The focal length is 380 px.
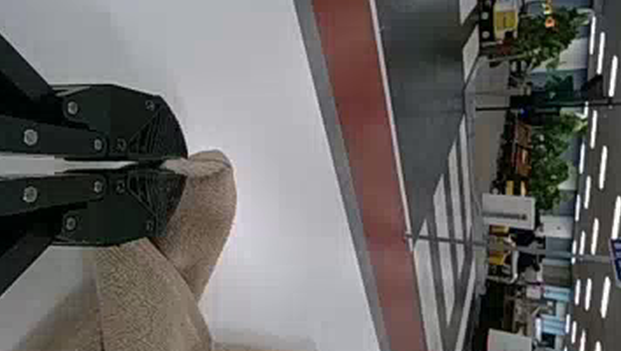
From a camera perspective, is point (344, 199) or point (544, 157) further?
point (544, 157)

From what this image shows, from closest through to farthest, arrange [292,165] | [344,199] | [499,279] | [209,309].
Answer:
[209,309] → [292,165] → [344,199] → [499,279]

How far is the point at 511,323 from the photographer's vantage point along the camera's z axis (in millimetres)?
8262

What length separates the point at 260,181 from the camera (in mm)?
374

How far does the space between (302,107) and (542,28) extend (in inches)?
354.69

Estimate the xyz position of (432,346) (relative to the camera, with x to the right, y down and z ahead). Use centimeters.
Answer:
(144.5, 203.0, 452.7)

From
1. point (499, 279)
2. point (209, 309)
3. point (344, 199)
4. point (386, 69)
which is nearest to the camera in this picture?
point (209, 309)

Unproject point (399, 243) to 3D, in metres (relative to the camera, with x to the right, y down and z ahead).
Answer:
(0.788, 0.601, 3.395)

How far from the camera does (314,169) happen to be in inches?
18.06

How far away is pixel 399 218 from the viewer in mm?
3372

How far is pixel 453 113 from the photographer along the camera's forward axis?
5.363m

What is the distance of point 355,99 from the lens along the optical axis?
2.490 metres

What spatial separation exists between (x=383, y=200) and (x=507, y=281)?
6.917 metres

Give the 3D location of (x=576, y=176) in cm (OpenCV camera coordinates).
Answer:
(875.3, 2.9, 1233.7)

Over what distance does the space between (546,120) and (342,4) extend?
477.79 inches

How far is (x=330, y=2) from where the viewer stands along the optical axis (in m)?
2.165

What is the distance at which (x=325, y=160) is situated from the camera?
47.9 cm

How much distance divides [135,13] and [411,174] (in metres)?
3.567

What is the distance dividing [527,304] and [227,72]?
10.202 metres

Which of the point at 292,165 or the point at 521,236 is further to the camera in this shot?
the point at 521,236

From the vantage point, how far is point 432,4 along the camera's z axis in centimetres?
423.4

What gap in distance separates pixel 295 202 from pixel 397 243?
3088 millimetres

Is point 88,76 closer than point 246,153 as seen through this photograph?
Yes
